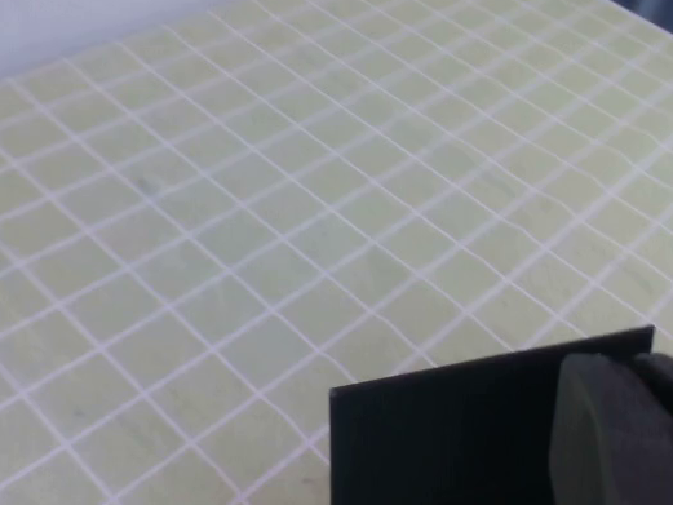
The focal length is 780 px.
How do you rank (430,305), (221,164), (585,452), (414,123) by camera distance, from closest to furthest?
(585,452), (430,305), (221,164), (414,123)

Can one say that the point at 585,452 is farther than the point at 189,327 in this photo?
No

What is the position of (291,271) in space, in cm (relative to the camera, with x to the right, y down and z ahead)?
(-3.1, 1.3, 53.2)

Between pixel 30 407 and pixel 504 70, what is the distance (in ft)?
1.72

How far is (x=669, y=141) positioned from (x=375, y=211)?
0.974ft

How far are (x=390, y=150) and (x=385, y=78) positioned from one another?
4.10 inches

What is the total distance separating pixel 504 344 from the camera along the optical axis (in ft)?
1.68

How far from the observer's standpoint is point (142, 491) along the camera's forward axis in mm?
409

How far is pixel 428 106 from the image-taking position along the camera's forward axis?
691mm

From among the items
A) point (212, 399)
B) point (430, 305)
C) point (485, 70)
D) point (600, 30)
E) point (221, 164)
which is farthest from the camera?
point (600, 30)

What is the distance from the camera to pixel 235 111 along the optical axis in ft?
2.13

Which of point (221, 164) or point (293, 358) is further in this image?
point (221, 164)

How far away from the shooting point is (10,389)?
44.2 cm

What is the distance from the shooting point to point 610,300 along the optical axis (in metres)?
0.55

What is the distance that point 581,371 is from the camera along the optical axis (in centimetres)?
10.6

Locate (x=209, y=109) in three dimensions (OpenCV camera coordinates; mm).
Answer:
(-105, -119, 646)

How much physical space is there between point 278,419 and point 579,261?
262 mm

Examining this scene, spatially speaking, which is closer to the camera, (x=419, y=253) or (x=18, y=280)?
(x=18, y=280)

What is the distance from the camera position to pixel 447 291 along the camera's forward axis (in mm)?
539

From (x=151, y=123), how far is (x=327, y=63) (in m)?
0.18

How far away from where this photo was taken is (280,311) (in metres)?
0.51

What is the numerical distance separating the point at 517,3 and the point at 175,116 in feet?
1.37

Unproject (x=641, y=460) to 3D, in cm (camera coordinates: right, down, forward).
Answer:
(3.2, 2.2, 8.3)
